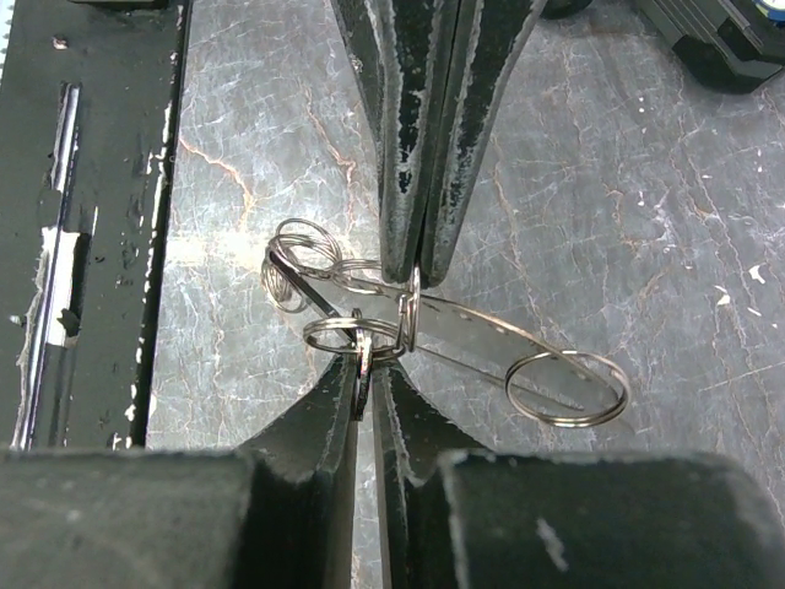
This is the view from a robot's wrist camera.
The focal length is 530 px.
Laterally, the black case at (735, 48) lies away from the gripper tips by 19.5 centimeters right.
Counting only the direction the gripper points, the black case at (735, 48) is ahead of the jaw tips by 19.7 centimeters.
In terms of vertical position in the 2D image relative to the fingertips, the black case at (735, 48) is further up.
